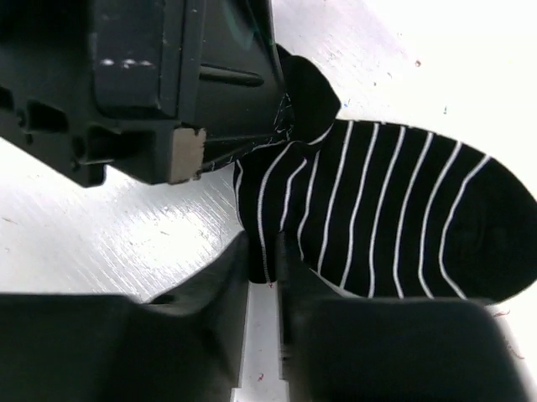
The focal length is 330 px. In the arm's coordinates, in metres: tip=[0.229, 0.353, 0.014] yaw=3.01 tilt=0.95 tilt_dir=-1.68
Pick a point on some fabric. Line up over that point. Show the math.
Fabric: pixel (396, 211)
Going straight down, the gripper lands at: (264, 239)
Offset right in the picture ≈ 0.061 m
Offset up in the picture ≈ 0.013 m
Picture right, in the arm's axes = (cos(yaw), sin(yaw)) = (cos(3.01), sin(3.01)) = (-0.991, 0.131)
Picture up, in the arm's axes = (-sin(yaw), cos(yaw)) = (-0.131, -0.991)
Move = offset right × picture right + offset up × picture up = 0.061 × (-0.991, 0.131) + 0.013 × (-0.131, -0.991) = (-0.062, -0.005) m
New position = tip + move = (0.229, 0.353) + (-0.062, -0.005) = (0.167, 0.348) m
Distance to move = √((-0.062)² + (-0.005)²) = 0.062 m
Already lined up (within 0.02 m)? 0.062 ≥ 0.02, so no
